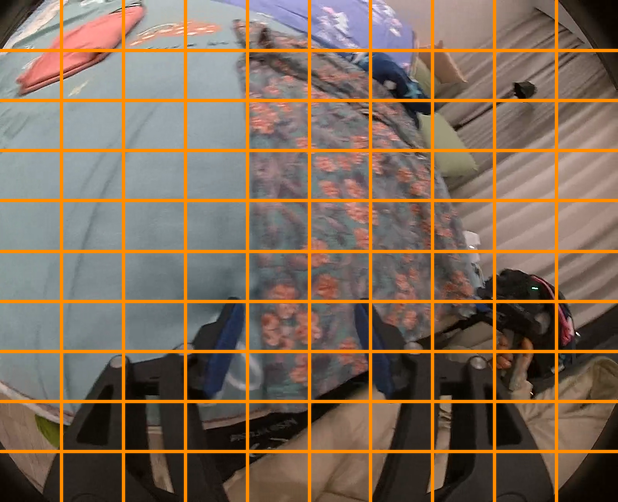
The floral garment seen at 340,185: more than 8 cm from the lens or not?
Yes.

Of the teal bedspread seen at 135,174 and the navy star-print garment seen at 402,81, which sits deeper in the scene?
navy star-print garment

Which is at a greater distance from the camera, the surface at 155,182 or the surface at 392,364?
surface at 155,182

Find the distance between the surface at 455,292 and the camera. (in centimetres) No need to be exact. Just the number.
27

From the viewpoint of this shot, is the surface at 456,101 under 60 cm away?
No.

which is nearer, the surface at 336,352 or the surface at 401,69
surface at 336,352

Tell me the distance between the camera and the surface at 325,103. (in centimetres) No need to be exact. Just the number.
23

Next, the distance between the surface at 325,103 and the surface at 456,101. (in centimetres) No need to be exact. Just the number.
170

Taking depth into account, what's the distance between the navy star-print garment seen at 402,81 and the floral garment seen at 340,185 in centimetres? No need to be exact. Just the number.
46

